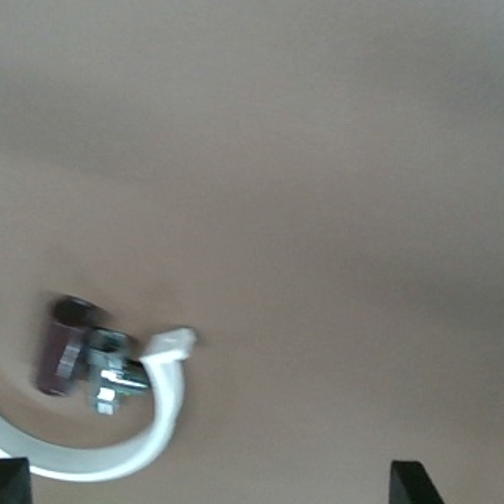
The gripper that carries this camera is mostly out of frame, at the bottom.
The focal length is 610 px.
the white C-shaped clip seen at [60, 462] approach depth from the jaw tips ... 0.269 metres
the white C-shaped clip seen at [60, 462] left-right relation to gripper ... Left
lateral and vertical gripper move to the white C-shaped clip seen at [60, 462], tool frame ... 0.127 metres left / 0.106 metres down
